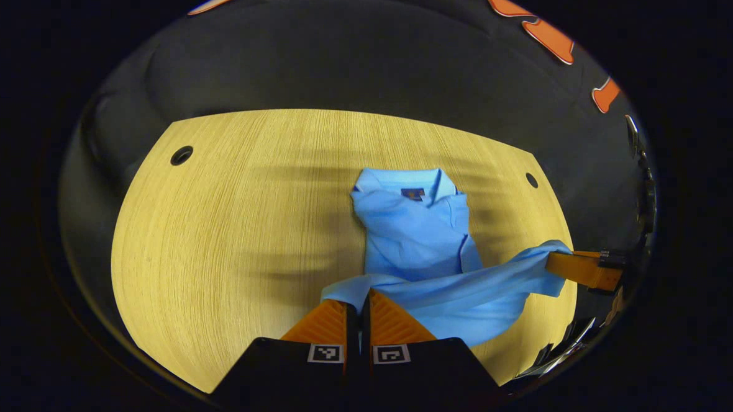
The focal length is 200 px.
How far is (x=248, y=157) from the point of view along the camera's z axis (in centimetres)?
27.7

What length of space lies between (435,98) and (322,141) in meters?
0.277

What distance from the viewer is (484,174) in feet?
1.207

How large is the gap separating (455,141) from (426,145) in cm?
9.9

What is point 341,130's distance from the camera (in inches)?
13.70

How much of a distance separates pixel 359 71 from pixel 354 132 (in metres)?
0.146

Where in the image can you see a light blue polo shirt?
(412, 228)

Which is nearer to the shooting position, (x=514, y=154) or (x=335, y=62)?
(x=335, y=62)

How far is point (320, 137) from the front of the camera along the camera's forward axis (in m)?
0.328

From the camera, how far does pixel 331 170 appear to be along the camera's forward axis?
29.2cm

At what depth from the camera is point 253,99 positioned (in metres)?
0.320

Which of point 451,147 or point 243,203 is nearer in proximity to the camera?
point 243,203

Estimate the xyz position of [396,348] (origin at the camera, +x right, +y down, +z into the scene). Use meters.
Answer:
(0.013, 0.066, 0.060)

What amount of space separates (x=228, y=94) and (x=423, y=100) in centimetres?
43.2

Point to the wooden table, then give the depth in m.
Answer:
(223, 228), 0.212 m

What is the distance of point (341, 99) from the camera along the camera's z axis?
0.360 meters

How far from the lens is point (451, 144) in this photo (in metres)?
0.398

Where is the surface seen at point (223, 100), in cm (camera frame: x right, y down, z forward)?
(-31.4, -27.0, 29.5)

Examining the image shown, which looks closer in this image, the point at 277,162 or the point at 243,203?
the point at 243,203
